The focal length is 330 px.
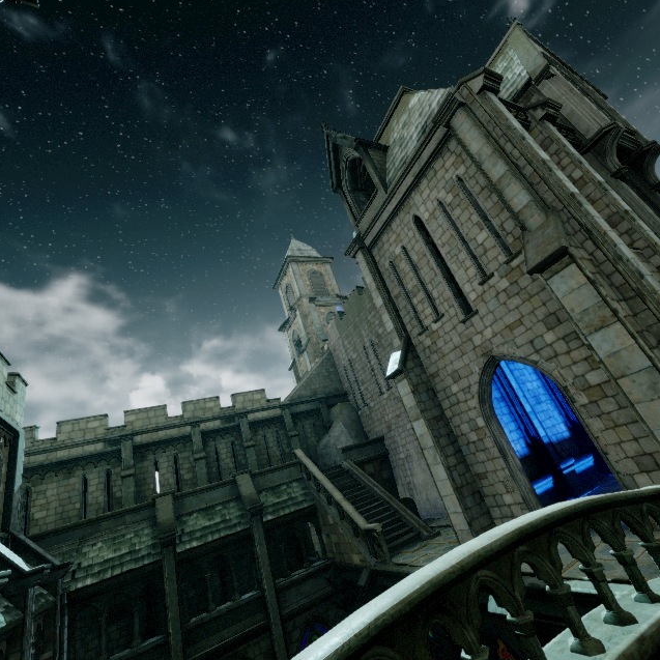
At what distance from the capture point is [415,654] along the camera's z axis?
2720mm

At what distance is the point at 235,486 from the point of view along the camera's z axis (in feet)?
53.7

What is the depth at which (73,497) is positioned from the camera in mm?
16213

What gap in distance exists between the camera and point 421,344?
1317cm

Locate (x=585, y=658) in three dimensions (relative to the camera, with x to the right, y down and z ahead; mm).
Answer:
(2500, 3208, 3246)

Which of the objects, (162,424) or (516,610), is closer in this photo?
(516,610)

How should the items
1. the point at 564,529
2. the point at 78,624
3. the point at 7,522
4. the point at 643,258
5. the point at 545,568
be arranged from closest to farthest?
the point at 545,568 → the point at 564,529 → the point at 643,258 → the point at 7,522 → the point at 78,624

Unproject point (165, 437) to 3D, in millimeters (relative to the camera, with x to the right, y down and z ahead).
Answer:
(-9360, 6127, 18839)

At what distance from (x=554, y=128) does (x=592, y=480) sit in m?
13.4

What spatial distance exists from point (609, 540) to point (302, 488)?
1477cm

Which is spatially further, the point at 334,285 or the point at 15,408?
the point at 334,285

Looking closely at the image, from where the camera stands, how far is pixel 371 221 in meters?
14.9

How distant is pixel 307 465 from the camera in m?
16.9

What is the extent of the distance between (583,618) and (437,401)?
8.66 metres

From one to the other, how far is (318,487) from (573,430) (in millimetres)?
11834

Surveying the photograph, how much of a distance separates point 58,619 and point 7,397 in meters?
7.62

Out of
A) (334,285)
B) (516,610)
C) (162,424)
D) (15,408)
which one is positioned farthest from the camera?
(334,285)

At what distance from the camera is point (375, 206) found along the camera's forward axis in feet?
48.4

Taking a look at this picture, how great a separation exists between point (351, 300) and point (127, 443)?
1600 centimetres

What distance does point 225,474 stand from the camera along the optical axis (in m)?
19.3

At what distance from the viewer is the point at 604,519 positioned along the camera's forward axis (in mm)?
4321

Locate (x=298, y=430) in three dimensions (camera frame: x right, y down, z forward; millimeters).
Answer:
(-2094, 6785, 22382)

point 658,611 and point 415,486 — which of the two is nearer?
point 658,611
